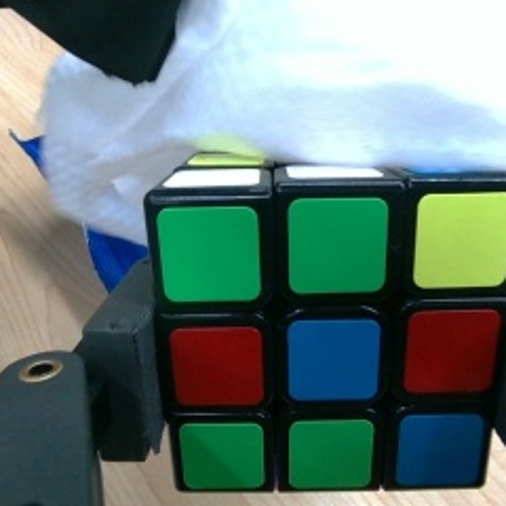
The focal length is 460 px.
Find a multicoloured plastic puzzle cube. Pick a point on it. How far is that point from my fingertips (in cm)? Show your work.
Where the fingertips would meet: at (315, 279), depth ~ 11.2 cm
Multicoloured plastic puzzle cube: at (334, 268), depth ~ 7.3 cm
Ahead = object depth - fingertip depth = 7.3 - 11.2 = -3.9 cm
Right of the fingertips ~ 0.0 cm
Down from the fingertips ~ -0.4 cm
Distance = sqrt(ahead**2 + right**2 + down**2) = sqrt((-3.9)**2 + 0.0**2 + (-0.4)**2) = 3.9 cm
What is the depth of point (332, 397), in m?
0.08
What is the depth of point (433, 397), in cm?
8.0
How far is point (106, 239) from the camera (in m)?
0.18
